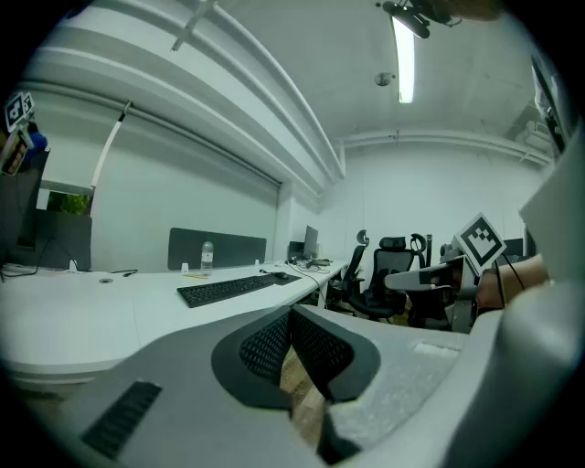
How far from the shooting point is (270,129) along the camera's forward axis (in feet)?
3.737

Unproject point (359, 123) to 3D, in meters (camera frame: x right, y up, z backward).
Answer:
(1.151, 1.893, -1.844)

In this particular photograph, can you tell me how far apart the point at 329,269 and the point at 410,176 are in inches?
82.15

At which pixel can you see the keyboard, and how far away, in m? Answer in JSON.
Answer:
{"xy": [227, 289], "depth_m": 0.517}

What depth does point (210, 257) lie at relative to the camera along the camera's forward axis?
70.3 cm

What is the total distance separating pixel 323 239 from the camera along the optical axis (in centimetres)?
243.5

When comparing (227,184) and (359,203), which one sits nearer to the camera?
(227,184)

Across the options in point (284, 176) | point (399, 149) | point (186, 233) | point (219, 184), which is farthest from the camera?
point (399, 149)

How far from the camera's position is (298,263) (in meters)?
1.521

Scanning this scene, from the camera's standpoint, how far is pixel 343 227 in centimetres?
229.2

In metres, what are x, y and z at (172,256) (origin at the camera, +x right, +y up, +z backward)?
(-0.647, -0.119, -0.602)

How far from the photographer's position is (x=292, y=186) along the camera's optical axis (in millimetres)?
1728

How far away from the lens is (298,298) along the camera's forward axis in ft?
2.114

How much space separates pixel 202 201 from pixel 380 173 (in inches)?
103.08

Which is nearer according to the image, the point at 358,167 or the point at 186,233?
the point at 186,233

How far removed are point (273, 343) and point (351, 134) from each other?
2.861m

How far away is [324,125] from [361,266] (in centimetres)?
249.0

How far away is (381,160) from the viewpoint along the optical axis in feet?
6.693
